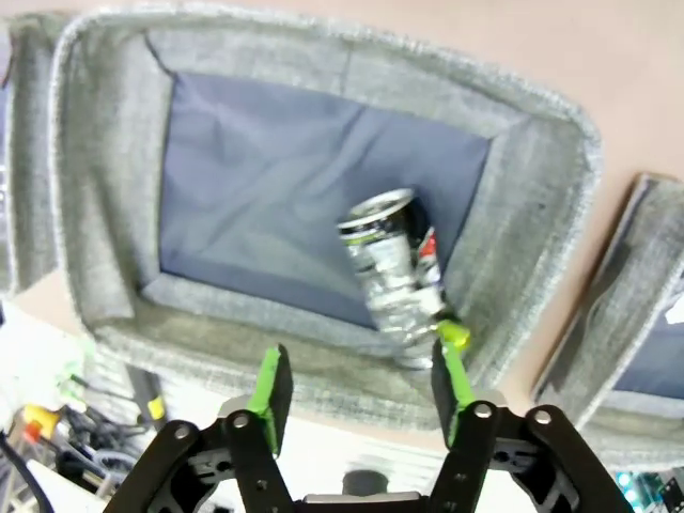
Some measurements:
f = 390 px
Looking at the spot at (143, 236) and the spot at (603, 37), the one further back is the spot at (143, 236).
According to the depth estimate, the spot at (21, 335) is 0.460 metres from the camera.
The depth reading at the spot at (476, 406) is 0.101 metres.
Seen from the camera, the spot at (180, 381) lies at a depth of 0.241 metres.
